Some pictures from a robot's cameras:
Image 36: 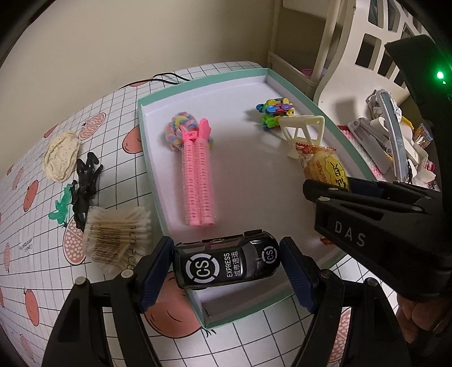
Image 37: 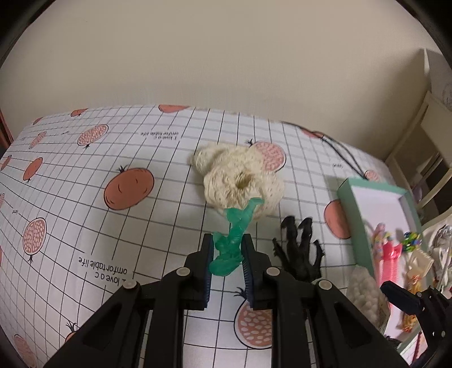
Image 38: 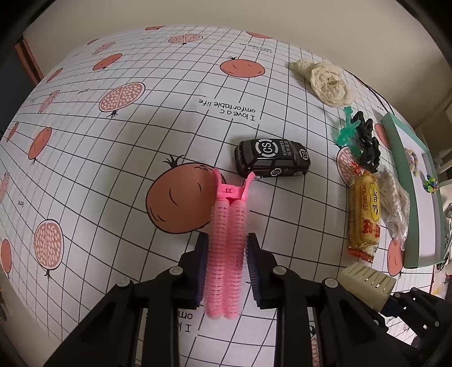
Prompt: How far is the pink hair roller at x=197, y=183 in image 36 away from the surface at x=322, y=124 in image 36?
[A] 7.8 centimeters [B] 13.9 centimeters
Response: B

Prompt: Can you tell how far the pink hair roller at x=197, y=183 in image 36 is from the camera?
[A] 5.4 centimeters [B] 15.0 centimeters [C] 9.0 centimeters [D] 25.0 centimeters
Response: B

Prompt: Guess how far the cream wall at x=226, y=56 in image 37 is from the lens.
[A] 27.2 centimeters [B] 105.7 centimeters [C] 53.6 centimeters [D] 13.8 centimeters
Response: A

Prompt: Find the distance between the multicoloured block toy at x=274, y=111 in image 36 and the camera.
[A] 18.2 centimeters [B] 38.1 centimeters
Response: A

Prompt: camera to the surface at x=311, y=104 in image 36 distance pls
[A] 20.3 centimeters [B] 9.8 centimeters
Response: A

